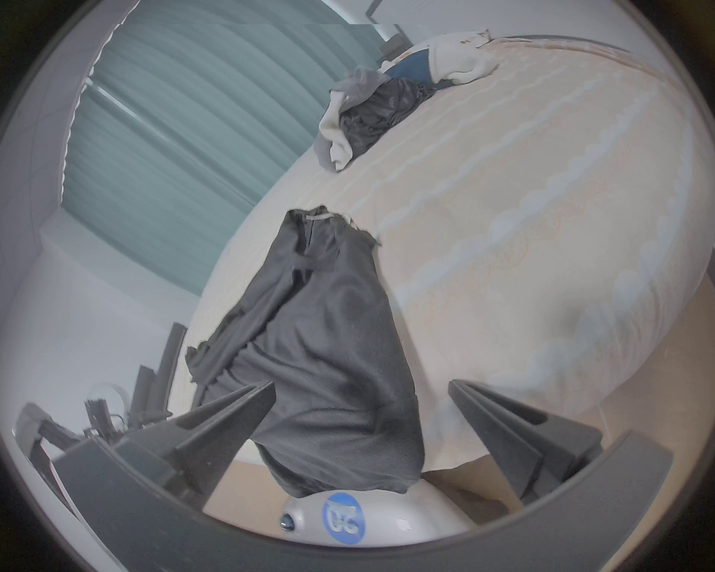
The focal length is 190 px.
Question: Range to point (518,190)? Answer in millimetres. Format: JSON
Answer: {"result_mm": 103}

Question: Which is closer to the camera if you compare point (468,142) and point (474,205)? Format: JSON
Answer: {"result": "point (474,205)"}

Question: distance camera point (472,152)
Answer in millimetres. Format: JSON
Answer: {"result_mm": 148}

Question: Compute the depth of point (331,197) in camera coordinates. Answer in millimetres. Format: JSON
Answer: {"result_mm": 305}

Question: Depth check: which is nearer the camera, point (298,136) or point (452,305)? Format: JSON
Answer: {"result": "point (452,305)"}

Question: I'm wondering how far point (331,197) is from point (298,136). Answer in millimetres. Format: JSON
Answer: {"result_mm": 1447}

